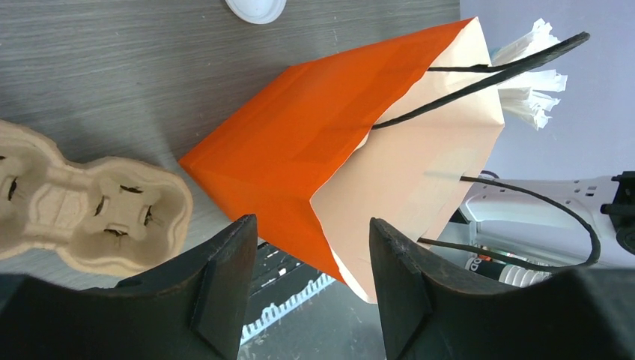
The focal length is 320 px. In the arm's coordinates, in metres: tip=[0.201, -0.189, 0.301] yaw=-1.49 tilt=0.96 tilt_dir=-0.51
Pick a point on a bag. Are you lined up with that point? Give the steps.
Bag: pixel (300, 142)
Going straight down, the gripper lands at: (176, 179)
Offset right in the picture: about 0.057 m
Offset up in the picture: about 0.036 m
Picture right, in the arm's axes = (cos(yaw), sin(yaw)) = (cos(-1.49), sin(-1.49)) = (0.081, -0.997)
Picture up, in the arm's axes = (-sin(yaw), cos(yaw)) = (0.997, 0.081)
Move = offset right * picture right + offset up * picture up = 0.057 * (0.081, -0.997) + 0.036 * (0.997, 0.081) = (0.041, -0.054) m
New position = tip + move = (0.201, -0.189) + (0.041, -0.054) = (0.242, -0.243) m
Length of the move = sqrt(0.041^2 + (-0.054)^2) = 0.068 m
Lined up (within 0.02 m)? 0.068 >= 0.02, so no
